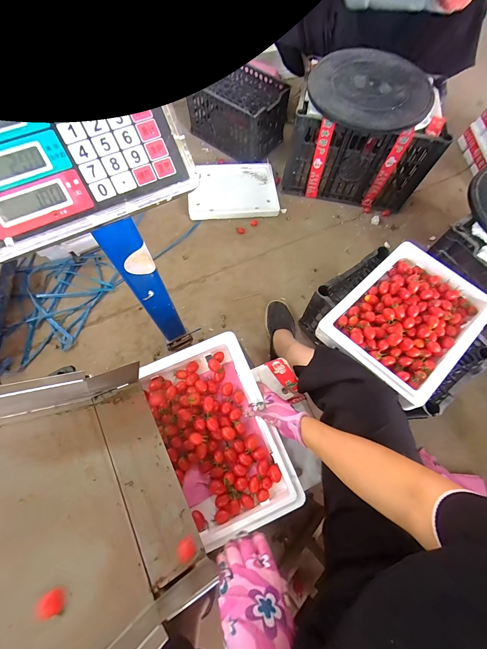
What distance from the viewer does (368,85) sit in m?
0.807

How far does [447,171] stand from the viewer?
1.074 meters

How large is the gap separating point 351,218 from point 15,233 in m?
1.063

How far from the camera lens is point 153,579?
1.229ft

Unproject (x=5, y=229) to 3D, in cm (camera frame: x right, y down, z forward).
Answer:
(-23.2, -9.3, 26.2)

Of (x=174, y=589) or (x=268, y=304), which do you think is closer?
(x=174, y=589)

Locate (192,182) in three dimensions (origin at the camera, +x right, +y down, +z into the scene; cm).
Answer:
(-5.9, -16.3, 30.9)

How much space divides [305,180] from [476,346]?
0.763 m

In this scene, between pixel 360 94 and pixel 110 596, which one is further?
pixel 360 94

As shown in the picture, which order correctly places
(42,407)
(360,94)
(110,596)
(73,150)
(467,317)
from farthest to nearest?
1. (360,94)
2. (467,317)
3. (42,407)
4. (110,596)
5. (73,150)

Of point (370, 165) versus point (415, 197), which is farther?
point (415, 197)

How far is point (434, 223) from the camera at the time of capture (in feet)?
3.320

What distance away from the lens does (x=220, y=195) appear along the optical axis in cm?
104.7

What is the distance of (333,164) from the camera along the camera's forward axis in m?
0.939

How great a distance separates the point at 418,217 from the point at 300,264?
540mm

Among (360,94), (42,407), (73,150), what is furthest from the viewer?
(360,94)

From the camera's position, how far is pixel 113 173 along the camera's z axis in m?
0.282

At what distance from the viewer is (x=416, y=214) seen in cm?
107.0

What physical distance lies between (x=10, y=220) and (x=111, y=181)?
0.104 metres

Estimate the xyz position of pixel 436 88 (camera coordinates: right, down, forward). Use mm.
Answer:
(607, -743, 847)

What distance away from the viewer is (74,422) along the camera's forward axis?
43.6 centimetres

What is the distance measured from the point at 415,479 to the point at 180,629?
1.206 feet

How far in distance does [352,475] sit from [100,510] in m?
0.373
